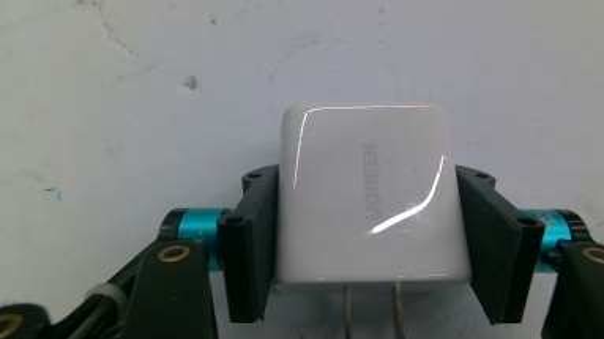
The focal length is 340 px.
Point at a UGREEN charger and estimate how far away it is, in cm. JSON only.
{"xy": [372, 224], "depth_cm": 7.8}
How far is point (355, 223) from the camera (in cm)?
7.8
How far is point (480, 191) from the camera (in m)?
0.079
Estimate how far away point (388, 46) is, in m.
0.140
